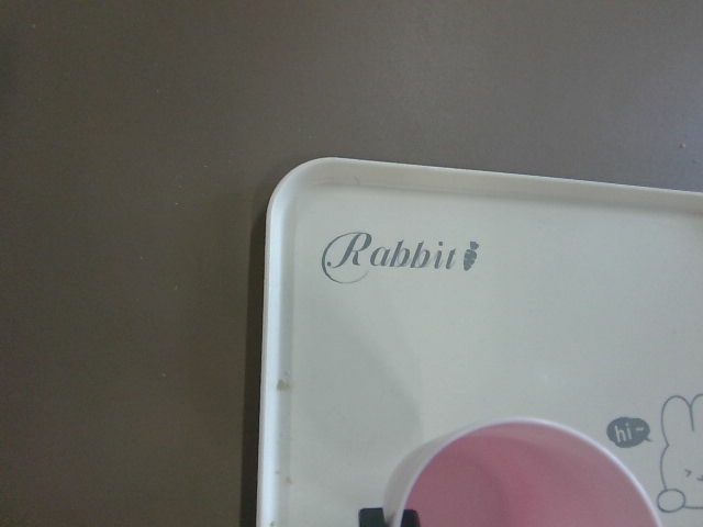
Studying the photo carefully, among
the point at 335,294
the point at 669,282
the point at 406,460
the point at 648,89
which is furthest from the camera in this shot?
the point at 648,89

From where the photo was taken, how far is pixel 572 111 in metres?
0.317

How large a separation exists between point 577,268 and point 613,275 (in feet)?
0.081

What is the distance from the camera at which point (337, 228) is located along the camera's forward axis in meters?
0.265

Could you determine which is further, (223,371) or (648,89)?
(648,89)

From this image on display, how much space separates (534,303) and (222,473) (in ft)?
0.603

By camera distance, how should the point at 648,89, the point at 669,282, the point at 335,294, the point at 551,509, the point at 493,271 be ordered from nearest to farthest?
the point at 551,509 < the point at 335,294 < the point at 493,271 < the point at 669,282 < the point at 648,89

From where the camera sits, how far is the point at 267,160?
264mm

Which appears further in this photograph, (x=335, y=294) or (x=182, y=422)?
(x=335, y=294)

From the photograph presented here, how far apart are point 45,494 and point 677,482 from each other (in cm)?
32.0

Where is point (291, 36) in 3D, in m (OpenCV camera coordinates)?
(-0.033, -0.126, 0.280)

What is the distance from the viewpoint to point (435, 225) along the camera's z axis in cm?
27.9

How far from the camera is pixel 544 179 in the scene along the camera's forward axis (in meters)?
0.292

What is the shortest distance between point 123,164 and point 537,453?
9.12 inches

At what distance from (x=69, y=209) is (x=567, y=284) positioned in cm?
26.2

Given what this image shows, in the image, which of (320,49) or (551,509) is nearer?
(551,509)

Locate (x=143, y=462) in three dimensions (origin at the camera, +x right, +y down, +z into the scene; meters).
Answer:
(-0.092, 0.086, 0.224)

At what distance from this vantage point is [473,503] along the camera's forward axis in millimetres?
224

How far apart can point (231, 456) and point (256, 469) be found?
0.52 inches

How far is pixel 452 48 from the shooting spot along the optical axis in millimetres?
304

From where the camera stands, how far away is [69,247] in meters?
0.233

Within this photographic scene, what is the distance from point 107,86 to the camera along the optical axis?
0.251 meters

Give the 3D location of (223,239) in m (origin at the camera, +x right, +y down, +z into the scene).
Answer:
(-0.063, -0.013, 0.251)
